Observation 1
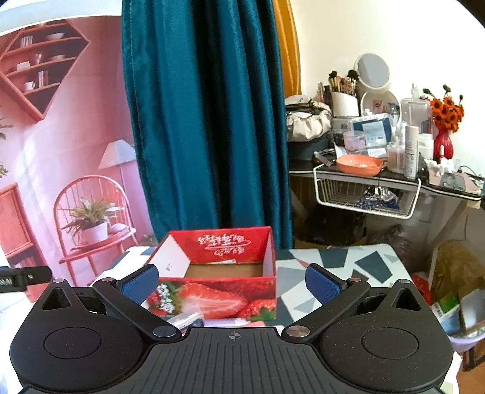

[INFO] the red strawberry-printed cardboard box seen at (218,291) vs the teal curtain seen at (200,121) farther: the teal curtain
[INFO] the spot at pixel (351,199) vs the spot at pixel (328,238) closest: the spot at pixel (351,199)
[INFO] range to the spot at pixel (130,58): 0.496 m
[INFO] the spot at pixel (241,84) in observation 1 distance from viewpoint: 0.559 m
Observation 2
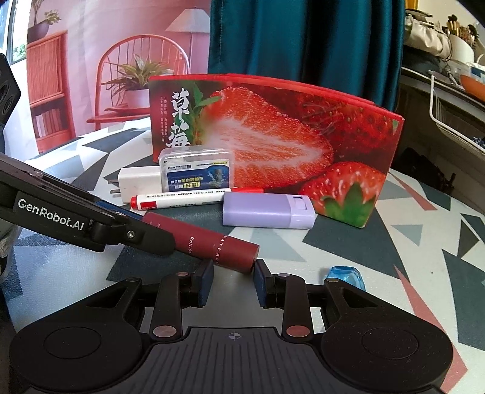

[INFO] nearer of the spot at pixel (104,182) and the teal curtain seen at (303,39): the spot at pixel (104,182)
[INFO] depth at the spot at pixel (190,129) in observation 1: 0.606 m
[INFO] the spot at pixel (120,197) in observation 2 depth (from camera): 0.246 m
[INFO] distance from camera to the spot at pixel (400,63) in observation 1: 0.648 m
